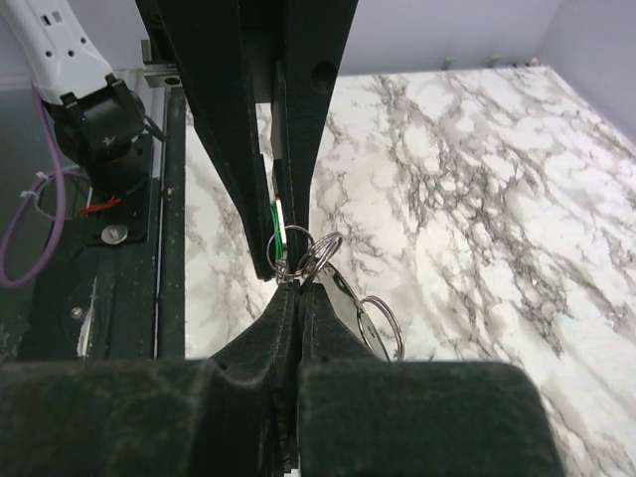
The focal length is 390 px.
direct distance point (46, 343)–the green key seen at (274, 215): 14.4 inches
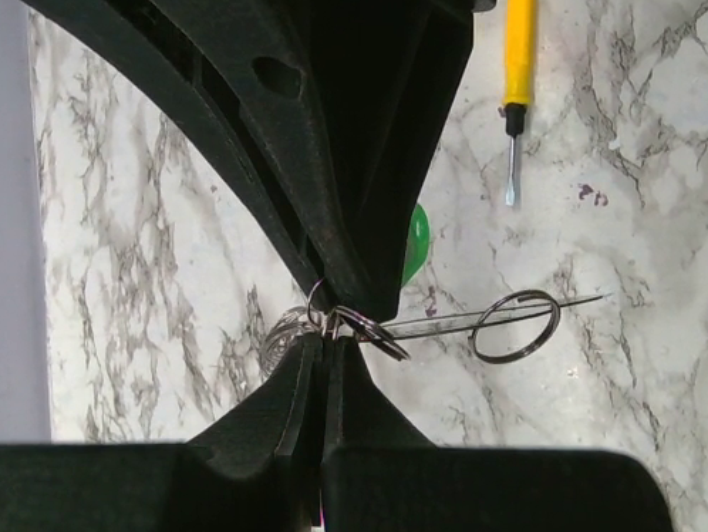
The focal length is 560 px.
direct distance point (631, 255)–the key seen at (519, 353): 3.8 inches
